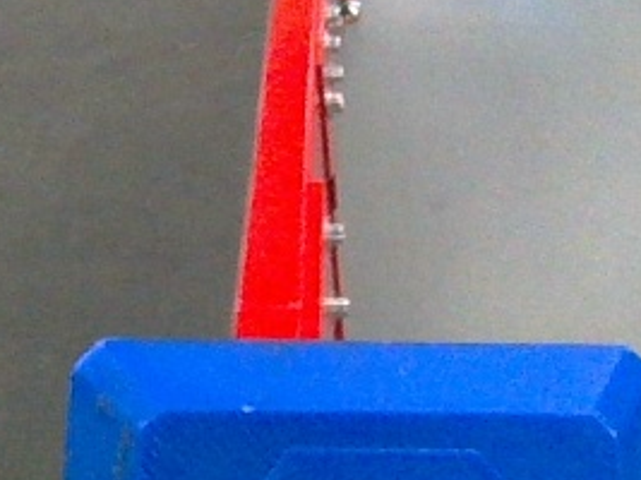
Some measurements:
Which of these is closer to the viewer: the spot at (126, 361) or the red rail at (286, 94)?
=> The spot at (126, 361) is the nearer one.
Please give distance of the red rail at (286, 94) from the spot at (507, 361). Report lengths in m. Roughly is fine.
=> The distance is about 0.52 m.
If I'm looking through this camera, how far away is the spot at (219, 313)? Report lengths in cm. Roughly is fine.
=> Approximately 44 cm.
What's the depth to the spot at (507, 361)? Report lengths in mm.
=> Looks like 72 mm.
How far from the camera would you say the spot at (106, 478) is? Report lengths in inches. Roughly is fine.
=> It's roughly 3 in from the lens.
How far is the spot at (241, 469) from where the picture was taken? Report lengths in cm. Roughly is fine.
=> Looks like 7 cm.
